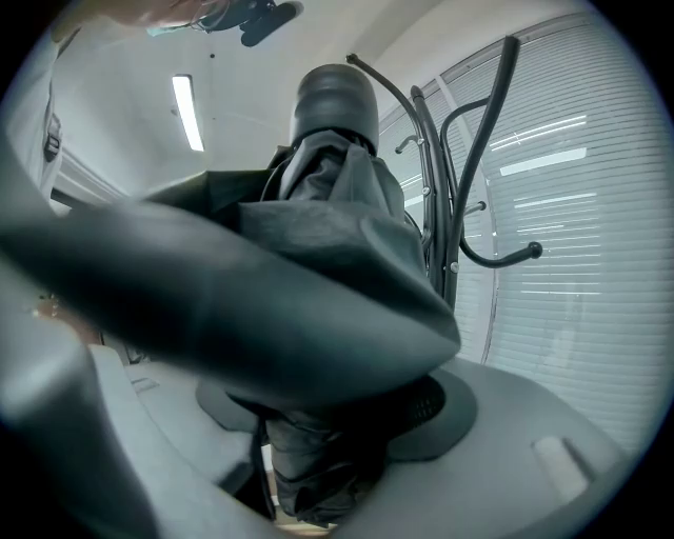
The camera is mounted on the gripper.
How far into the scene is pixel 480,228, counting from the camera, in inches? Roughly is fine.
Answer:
16 inches
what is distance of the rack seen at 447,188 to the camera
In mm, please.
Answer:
176 millimeters
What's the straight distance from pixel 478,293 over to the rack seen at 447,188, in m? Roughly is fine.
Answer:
0.39 meters
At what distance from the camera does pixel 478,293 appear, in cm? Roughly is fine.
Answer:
38 centimeters
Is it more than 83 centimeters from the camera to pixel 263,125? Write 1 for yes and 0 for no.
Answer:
1
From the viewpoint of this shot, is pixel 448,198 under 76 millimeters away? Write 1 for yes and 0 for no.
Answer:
0
